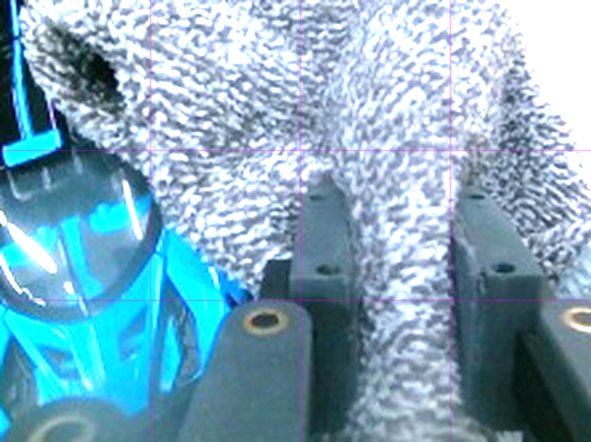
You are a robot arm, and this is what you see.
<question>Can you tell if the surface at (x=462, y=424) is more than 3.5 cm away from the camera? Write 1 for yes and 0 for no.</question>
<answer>1</answer>
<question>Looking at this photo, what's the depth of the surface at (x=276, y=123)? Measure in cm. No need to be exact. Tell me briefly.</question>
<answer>About 9 cm.</answer>
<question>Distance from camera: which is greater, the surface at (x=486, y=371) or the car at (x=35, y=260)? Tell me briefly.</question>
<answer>The car at (x=35, y=260), I'd say.</answer>
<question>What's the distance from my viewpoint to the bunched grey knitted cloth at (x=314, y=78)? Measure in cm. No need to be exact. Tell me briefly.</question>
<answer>10 cm or so.</answer>
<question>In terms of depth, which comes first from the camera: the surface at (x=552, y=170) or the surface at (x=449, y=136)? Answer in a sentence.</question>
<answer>The surface at (x=449, y=136) is nearer the lens.</answer>
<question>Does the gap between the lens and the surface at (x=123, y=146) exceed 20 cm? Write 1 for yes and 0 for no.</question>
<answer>0</answer>
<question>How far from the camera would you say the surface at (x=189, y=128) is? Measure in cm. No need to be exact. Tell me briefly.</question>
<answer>Around 9 cm.</answer>
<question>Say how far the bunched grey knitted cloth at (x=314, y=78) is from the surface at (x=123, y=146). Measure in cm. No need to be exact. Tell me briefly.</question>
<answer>3 cm or so.</answer>
